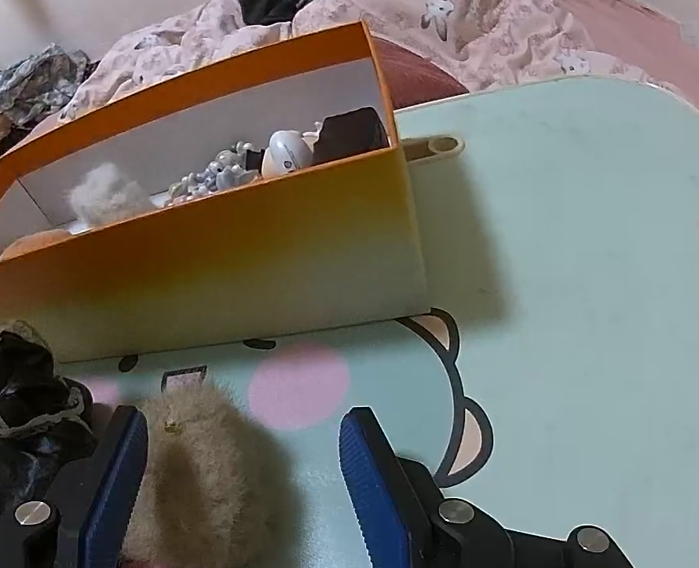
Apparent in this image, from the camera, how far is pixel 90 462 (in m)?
0.082

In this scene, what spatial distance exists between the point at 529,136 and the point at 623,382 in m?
0.139

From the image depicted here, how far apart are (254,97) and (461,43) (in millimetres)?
507

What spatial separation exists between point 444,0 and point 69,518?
71.9cm

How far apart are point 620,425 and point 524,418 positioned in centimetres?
3.1

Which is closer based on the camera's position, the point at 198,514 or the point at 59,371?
the point at 198,514

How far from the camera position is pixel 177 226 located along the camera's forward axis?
13.4 centimetres

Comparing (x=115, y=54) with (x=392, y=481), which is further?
(x=115, y=54)

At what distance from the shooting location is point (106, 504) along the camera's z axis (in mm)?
73

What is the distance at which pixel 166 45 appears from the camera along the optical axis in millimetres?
938

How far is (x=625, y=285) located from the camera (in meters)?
0.154

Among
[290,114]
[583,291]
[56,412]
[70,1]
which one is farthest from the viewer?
[70,1]

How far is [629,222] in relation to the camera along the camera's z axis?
17.1 centimetres

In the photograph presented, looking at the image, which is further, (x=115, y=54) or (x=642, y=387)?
(x=115, y=54)

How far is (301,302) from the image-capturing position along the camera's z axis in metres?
0.161

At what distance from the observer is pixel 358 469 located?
10.2cm

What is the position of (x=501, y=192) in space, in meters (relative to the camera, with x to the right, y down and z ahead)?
(0.068, -0.039, 0.203)

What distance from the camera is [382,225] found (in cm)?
13.8

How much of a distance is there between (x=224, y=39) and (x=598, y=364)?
0.735 meters

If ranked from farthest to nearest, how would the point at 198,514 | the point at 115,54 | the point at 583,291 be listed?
the point at 115,54, the point at 583,291, the point at 198,514

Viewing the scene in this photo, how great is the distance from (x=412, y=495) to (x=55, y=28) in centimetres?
162.9

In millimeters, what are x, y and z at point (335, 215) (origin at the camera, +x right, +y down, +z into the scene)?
(-4, -19, 134)

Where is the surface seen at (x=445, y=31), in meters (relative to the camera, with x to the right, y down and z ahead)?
(0.153, -0.352, 0.611)
